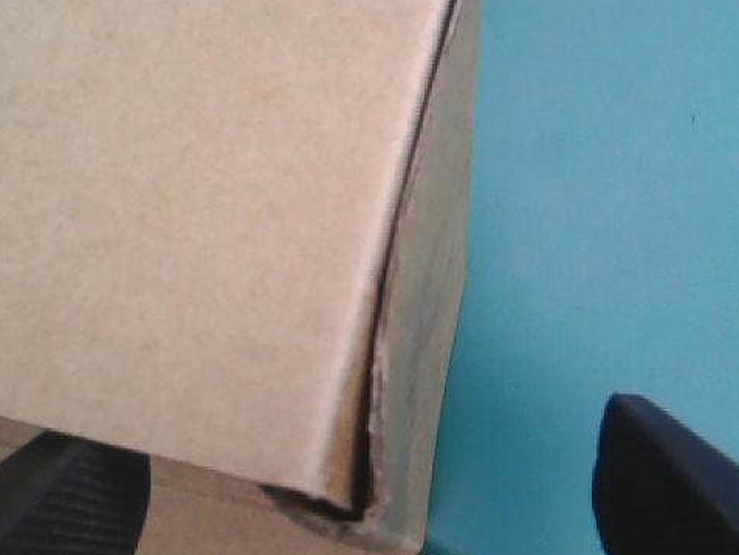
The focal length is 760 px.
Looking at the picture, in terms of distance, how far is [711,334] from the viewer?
0.284 m

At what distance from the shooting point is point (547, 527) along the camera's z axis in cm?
28.7

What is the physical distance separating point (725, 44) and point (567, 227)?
0.302 ft

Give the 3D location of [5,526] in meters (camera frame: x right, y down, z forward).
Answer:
(-0.038, 0.026, 0.081)

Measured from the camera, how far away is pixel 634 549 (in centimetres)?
10.9

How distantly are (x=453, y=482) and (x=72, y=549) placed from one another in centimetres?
21.4

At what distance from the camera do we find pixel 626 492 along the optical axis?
111 millimetres

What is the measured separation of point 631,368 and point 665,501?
0.197 m

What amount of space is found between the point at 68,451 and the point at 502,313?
0.719ft

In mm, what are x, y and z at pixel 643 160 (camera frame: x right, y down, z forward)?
(105, -45, 293)

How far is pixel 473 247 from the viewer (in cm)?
30.1

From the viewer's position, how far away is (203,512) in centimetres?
30.7

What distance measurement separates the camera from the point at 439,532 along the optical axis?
29.4 cm

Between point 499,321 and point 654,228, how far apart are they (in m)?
0.068

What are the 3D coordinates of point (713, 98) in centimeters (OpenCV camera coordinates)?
(13.1, -6.8, 29.1)

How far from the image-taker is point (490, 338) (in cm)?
29.7

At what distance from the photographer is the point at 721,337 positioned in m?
0.283
